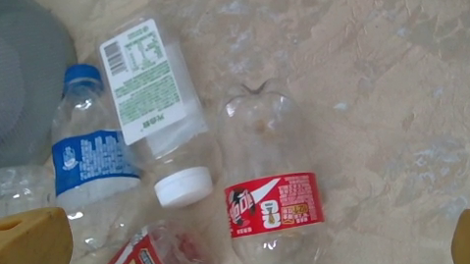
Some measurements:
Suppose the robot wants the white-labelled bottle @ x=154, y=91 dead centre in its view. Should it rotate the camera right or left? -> Left
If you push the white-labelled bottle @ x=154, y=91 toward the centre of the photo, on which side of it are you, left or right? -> Left
